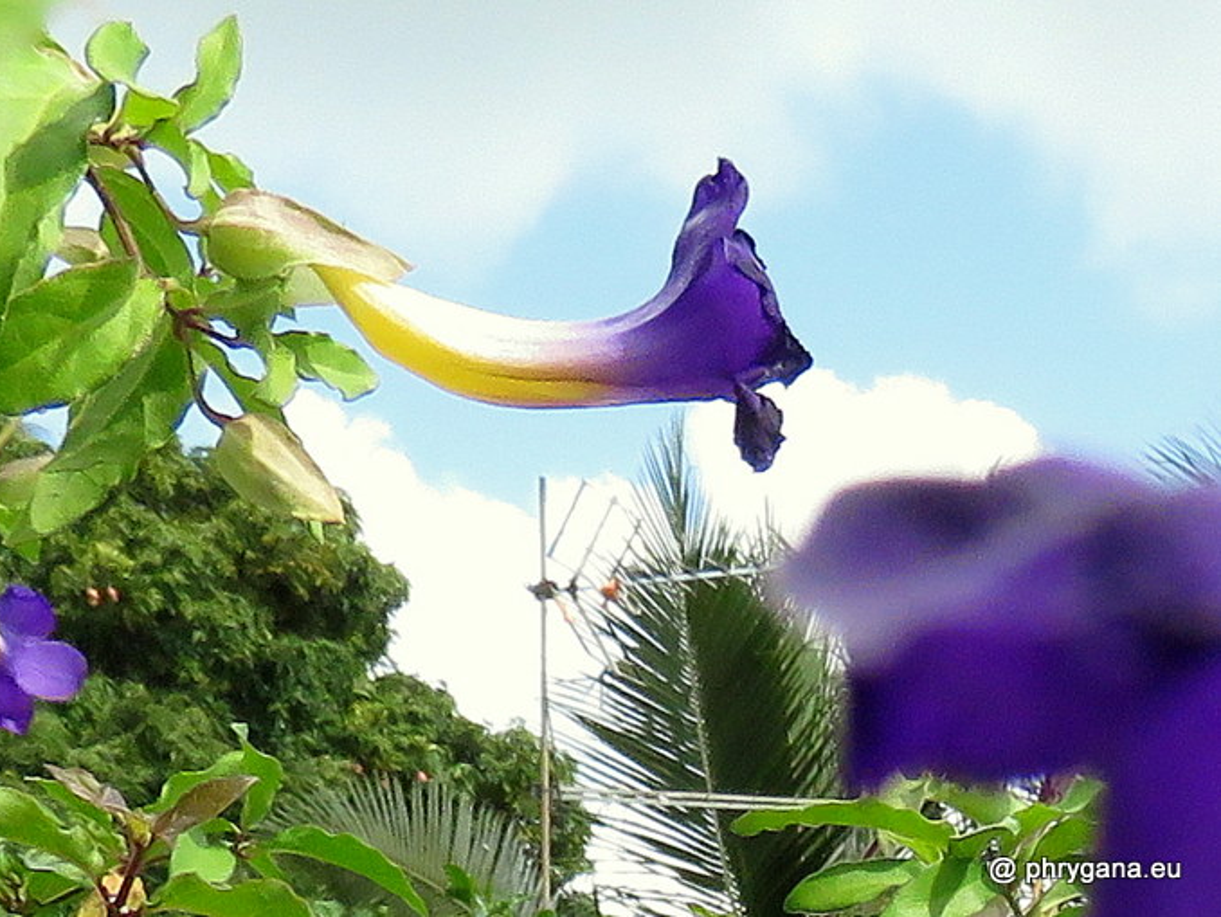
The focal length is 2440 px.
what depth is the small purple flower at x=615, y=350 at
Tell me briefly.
30.7 cm.

